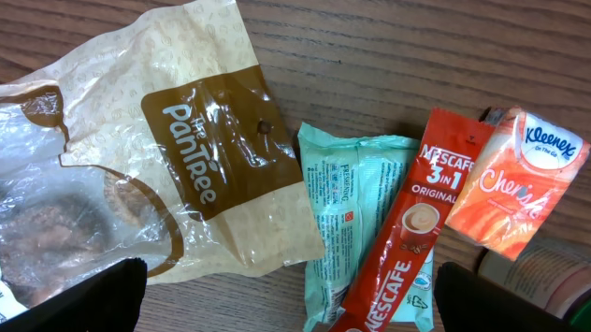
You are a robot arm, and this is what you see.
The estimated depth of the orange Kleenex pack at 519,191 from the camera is 16.7 cm.
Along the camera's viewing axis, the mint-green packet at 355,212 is 16.5 cm out.
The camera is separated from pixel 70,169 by 15.4 cm.
